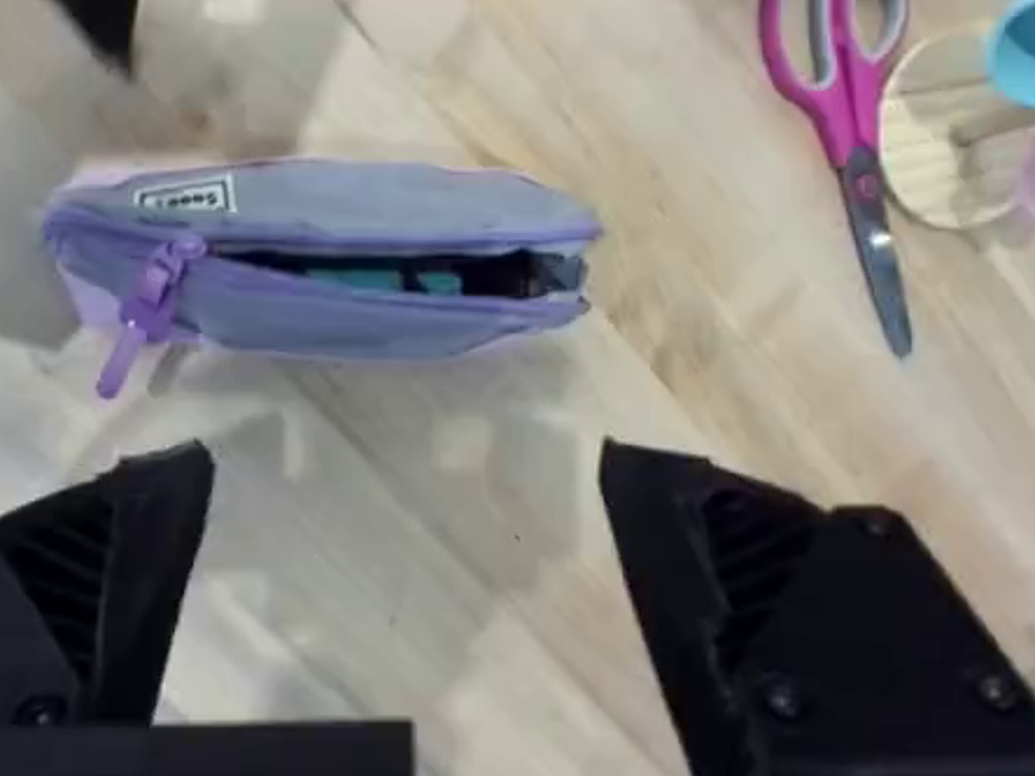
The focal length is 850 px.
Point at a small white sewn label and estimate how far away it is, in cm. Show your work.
Position in the image: (206, 194)
Endpoints: (136, 193), (234, 193)
Size in pixels = 234 - 136 = 98 px
Physical size ~ 3.7 cm
Depth = focal length * physical size / size in pixels = 850 * 3.7 / 98 = 32.1 cm
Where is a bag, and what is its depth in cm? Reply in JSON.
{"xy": [287, 257], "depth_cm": 31.0}
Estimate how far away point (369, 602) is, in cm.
41.9
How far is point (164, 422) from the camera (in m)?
0.392
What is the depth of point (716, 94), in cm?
42.4
